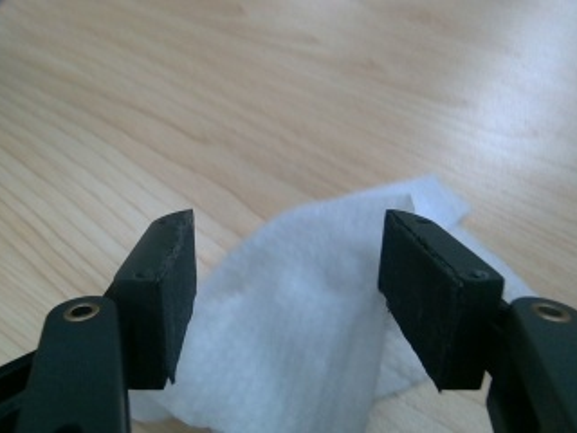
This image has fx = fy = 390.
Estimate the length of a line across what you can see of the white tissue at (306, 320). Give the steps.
Actual span ≈ 6.8 cm
Edges: (244, 240), (372, 405)
Span in pixels = √((372 - 244)² + (405 - 240)²) = 209 px
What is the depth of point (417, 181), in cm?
16.3
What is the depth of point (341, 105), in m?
0.187
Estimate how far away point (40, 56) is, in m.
0.200
